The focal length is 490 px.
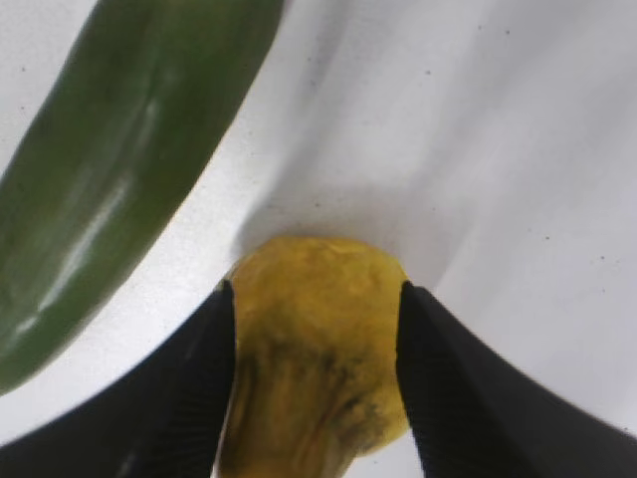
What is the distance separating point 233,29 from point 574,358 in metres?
0.174

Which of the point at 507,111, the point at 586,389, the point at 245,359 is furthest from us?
the point at 586,389

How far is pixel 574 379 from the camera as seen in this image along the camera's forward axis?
0.649ft

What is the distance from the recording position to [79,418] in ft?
0.224

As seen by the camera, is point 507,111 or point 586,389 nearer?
point 507,111

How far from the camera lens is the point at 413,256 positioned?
0.172 meters

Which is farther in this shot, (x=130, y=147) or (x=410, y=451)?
(x=410, y=451)

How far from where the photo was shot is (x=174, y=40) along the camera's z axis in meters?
0.108

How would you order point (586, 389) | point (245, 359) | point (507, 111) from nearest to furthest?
point (245, 359) < point (507, 111) < point (586, 389)

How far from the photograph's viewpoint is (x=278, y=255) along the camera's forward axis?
0.444 ft

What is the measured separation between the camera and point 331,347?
117 millimetres

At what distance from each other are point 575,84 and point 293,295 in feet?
0.343

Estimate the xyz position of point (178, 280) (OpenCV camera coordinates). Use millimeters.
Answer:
(-51, 21, 177)

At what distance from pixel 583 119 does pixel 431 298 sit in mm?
84

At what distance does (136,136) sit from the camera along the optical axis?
0.115 meters

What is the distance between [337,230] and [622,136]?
94 mm

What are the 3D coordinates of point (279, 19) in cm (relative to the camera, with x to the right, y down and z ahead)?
(-1.1, -5.2, 12.6)

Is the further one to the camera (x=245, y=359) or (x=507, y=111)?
(x=507, y=111)

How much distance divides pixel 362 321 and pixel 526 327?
0.093 meters

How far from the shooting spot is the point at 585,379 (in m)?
0.198

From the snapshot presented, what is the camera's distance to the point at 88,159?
0.386 feet

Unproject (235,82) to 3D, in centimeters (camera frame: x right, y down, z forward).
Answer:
(-2.1, -3.4, 11.9)

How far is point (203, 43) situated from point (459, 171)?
3.52 inches
